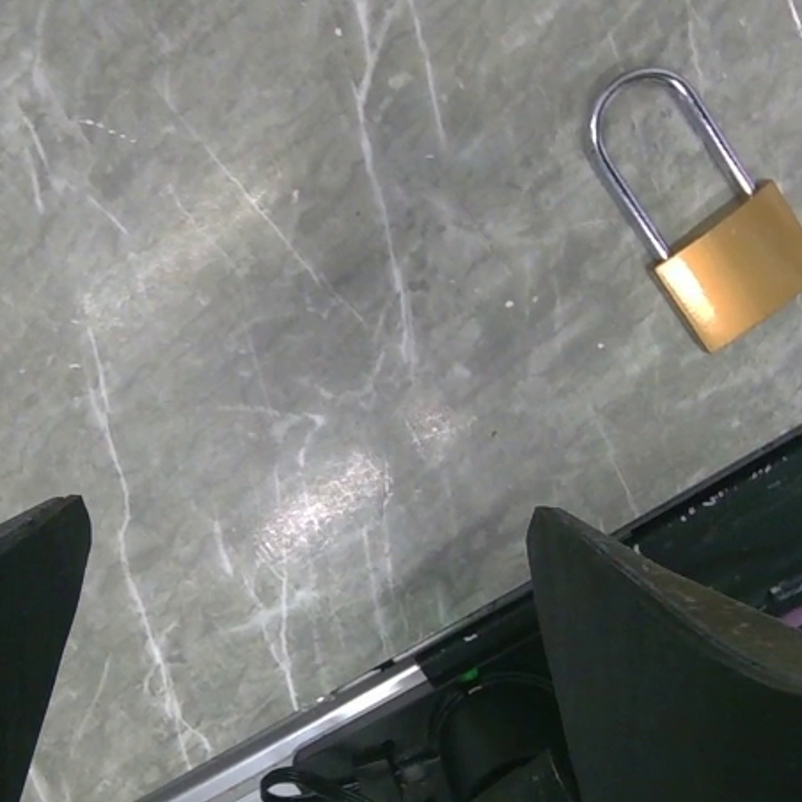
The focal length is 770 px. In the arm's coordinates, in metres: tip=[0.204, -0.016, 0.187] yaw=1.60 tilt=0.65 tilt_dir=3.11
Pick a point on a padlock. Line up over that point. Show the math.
Padlock: pixel (740, 267)
Going straight down, the gripper lands at: (308, 372)
Offset right in the picture: about 0.173 m
Offset up in the picture: about 0.046 m
Picture right, in the arm's axes = (cos(yaw), sin(yaw)) = (cos(1.60), sin(1.60)) = (-0.029, 1.000)
Picture up, in the arm's axes = (-sin(yaw), cos(yaw)) = (-1.000, -0.029)
Move = offset right * picture right + offset up * picture up = 0.173 * (-0.029, 1.000) + 0.046 * (-1.000, -0.029) = (-0.051, 0.172) m
New position = tip + move = (0.204, -0.016) + (-0.051, 0.172) = (0.153, 0.156) m
Length of the move = sqrt((-0.051)^2 + 0.172^2) = 0.179 m
Lined up before the move (within 0.02 m)? 0.179 >= 0.02, so no
